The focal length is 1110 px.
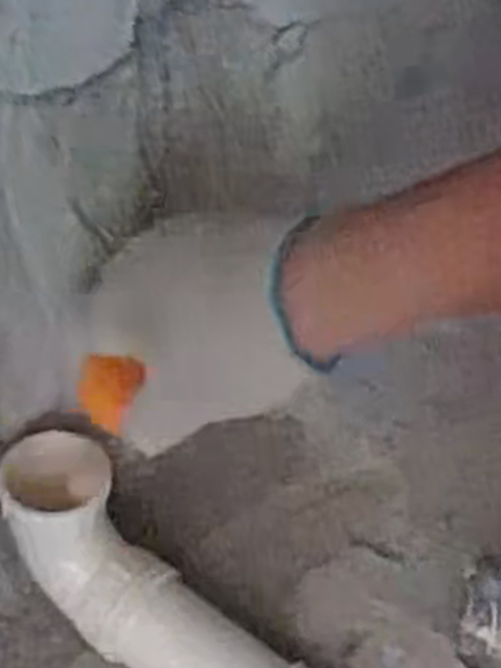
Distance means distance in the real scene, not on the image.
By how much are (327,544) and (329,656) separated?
0.091m

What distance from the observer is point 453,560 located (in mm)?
632

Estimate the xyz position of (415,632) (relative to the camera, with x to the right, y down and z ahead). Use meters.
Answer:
(0.090, 0.163, 0.599)

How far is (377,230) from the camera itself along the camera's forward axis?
412 millimetres

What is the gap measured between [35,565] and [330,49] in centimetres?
29.9

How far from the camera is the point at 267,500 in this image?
0.683 m

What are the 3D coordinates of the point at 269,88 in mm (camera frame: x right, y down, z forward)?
(9, -119, 541)

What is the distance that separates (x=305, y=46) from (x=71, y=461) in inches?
9.53

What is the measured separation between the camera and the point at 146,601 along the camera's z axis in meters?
0.577

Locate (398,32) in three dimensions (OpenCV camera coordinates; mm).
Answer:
(72, -146, 538)

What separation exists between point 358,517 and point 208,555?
0.314ft

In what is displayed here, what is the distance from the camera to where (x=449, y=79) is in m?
0.566

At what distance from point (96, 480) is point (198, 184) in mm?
162

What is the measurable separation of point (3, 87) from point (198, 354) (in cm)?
13.7

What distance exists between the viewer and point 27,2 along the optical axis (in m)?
0.436

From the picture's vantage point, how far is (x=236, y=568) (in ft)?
2.241

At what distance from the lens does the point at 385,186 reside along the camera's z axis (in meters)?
0.602

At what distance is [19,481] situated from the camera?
0.573m
